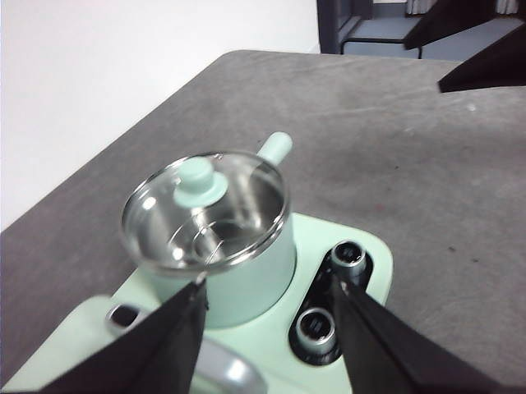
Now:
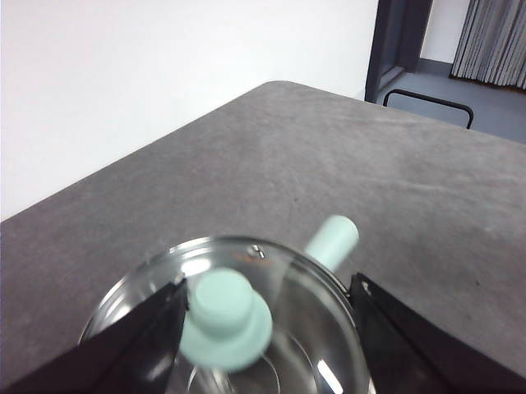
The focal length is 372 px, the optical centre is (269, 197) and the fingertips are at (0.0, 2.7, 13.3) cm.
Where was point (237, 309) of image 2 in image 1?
[203, 171]
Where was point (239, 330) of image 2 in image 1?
[207, 187]
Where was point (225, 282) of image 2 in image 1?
[196, 161]
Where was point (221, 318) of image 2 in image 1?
[195, 176]
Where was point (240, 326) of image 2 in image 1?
[207, 181]
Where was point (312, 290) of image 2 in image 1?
[257, 174]
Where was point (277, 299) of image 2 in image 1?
[236, 183]
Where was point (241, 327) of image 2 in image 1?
[208, 184]
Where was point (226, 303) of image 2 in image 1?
[197, 170]
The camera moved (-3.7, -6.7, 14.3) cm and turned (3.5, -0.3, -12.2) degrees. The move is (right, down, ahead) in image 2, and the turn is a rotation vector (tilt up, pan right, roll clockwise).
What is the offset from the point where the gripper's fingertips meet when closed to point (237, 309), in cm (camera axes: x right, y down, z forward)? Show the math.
Match in image 1: (203, 171)
Lens distortion: small
With the camera's turn undone = (203, 171) rotated by (-3.5, 0.3, 12.2) degrees = (210, 181)
Shift in y = 181 - 309 = -128 px
Pixels from centre = 181 - 197 = -16 px
Depth = (focal length * move down - pixels from centre * move ahead) / shift = (372 * (-6.7) - (-16) * 14.3) / (-128) = (-2492.4 - (-228.8)) / (-128) = -2263.6 / (-128) = 17.7 cm
Right of the camera = (x - centre x) * depth / focal length = (237 - 269) * 17.7 / 372 = -1.5 cm
Down from the camera = (y - centre y) * depth / focal length = (309 - 197) * 17.7 / 372 = 5.3 cm
From the fingertips = (right, down, depth) - fingertips = (-1.5, 5.3, 17.7) - (0.0, 2.7, 13.3) = (-1.5, 2.6, 4.4) cm
If I closed now, would that point be between the fingertips? no
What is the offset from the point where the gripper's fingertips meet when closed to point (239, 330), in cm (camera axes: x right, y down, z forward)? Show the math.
Match in image 1: (207, 187)
Lens distortion: small
With the camera's turn undone = (207, 187) rotated by (-3.5, 0.3, 12.2) degrees = (210, 197)
Shift in y = 197 - 330 = -133 px
Pixels from centre = 197 - 197 = 0 px
Depth = (focal length * move down - pixels from centre * move ahead) / shift = (372 * (-6.7) - 0 * 14.3) / (-133) = (-2492.4 - 0) / (-133) = -2492.4 / (-133) = 18.7 cm
Right of the camera = (x - centre x) * depth / focal length = (239 - 269) * 18.7 / 372 = -1.5 cm
Down from the camera = (y - centre y) * depth / focal length = (330 - 197) * 18.7 / 372 = 6.7 cm
From the fingertips = (right, down, depth) - fingertips = (-1.5, 6.7, 18.7) - (0.0, 2.7, 13.3) = (-1.5, 4.0, 5.4) cm
If I closed now, would that point be between the fingertips? no
